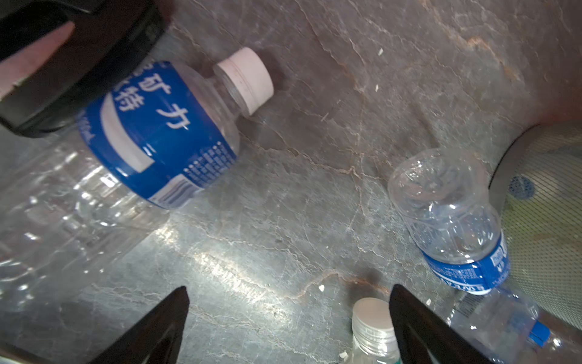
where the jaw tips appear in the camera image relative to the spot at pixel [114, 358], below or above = above
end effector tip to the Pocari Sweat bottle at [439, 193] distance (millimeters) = 122
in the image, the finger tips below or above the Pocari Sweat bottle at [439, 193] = below
